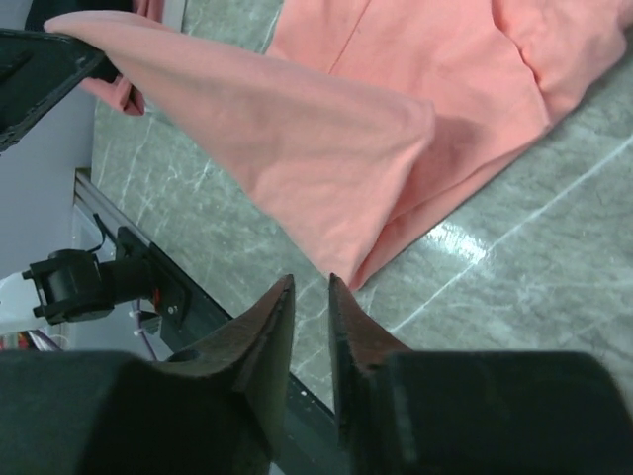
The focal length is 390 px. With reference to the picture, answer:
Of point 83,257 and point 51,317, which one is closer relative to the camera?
point 51,317

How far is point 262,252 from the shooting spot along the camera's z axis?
1.394 feet

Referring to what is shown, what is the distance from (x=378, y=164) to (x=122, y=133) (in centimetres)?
49.9

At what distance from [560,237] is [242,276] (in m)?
0.32

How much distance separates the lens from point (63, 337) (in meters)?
0.90

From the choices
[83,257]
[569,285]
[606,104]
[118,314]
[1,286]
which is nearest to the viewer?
[606,104]

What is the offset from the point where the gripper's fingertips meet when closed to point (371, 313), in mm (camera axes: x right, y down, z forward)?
(47, 50, 195)

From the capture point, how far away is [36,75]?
8.66 inches

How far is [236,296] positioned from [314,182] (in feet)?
0.79

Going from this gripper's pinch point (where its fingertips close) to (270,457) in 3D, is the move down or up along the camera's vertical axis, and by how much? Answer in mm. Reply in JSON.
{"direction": "down", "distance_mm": 30}

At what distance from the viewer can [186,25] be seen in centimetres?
45.5

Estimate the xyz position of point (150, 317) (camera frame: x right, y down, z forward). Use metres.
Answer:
(-0.269, 0.127, 0.601)

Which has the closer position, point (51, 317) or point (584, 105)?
point (584, 105)

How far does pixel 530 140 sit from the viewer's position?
23.0 centimetres

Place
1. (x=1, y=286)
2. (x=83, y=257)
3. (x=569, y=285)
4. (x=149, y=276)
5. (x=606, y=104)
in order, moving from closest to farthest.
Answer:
(x=606, y=104)
(x=569, y=285)
(x=1, y=286)
(x=83, y=257)
(x=149, y=276)

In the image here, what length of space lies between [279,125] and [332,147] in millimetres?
36

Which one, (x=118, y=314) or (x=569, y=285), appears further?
(x=118, y=314)

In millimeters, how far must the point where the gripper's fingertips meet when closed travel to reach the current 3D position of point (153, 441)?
113

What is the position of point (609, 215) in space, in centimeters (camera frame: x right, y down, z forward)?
(16.9, -1.2, 22.7)

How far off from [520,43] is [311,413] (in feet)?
1.23

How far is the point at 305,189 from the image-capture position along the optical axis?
28.1cm

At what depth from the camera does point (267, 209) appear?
302 mm

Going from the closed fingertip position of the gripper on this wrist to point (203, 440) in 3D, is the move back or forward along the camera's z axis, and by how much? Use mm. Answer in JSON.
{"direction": "back", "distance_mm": 99}

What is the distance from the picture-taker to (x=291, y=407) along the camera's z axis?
426 millimetres

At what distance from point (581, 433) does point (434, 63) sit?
273 millimetres

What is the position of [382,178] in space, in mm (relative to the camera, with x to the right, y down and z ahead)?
(38, -37, 254)

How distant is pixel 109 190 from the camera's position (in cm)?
64.8
